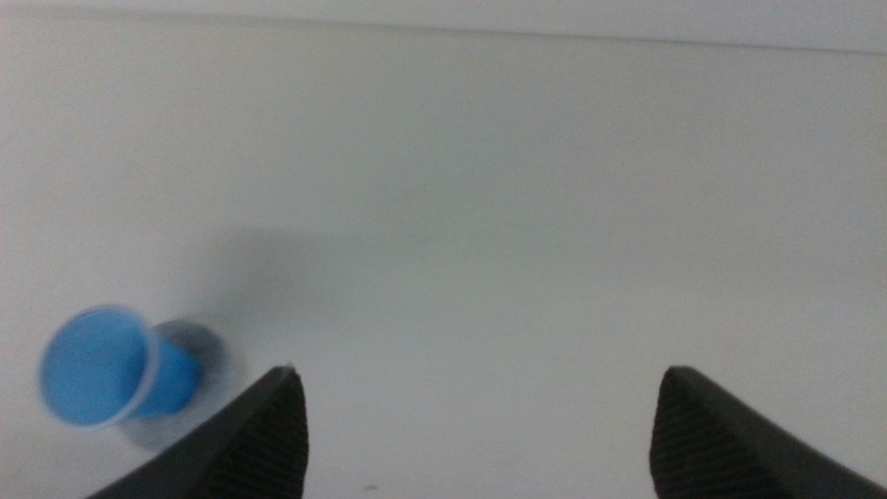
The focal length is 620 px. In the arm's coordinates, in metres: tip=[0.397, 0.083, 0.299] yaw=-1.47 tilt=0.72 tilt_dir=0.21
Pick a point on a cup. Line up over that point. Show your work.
Cup: at (103, 368)
Where the gripper would land: (497, 473)
Error right in the image ~ -0.232 m
Error up in the image ~ 0.057 m
Image right, in the arm's axes = (cos(yaw), sin(yaw)) = (cos(-1.47), sin(-1.47)) = (0.101, -0.995)
Image up, in the arm's axes = (-sin(yaw), cos(yaw)) = (0.995, 0.101)
Move = error right * image right + error up * image up = -0.232 * (0.101, -0.995) + 0.057 * (0.995, 0.101) = (0.033, 0.237) m
Goal = tip + move = (0.397, 0.083) + (0.033, 0.237) = (0.430, 0.320) m
Distance to move = sqrt(0.033**2 + 0.237**2) = 0.239 m
Lined up already (within 0.02 m)? 0.239 >= 0.02, so no
